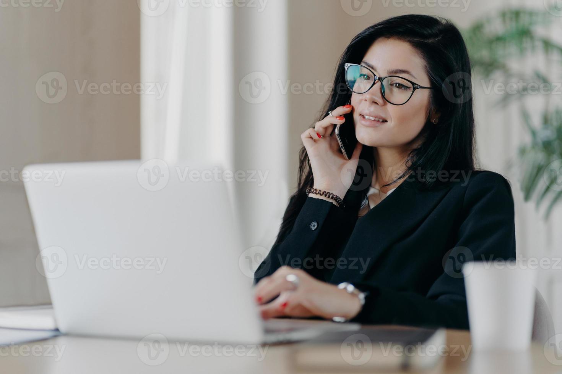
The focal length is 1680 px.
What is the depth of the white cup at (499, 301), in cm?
214.2
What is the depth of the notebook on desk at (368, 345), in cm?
207.1
